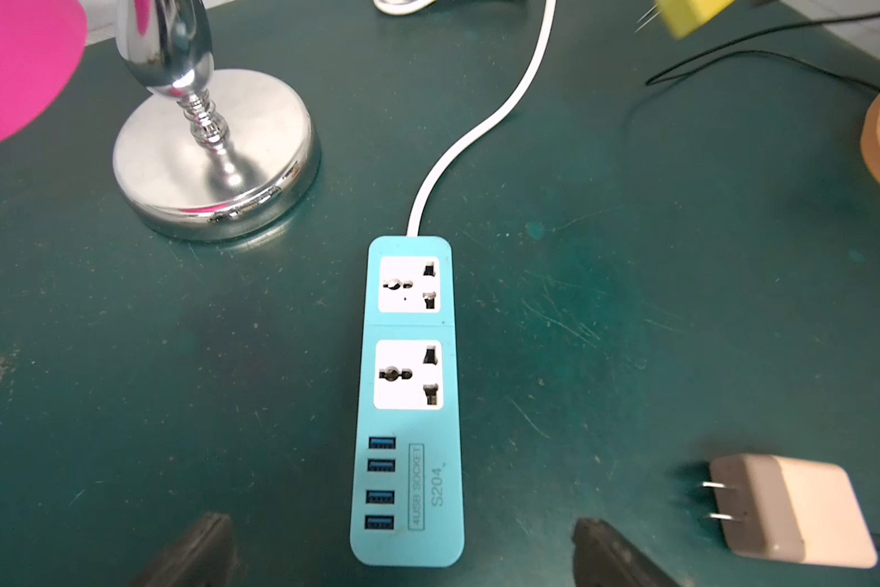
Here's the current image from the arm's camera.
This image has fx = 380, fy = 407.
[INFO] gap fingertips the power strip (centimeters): 9
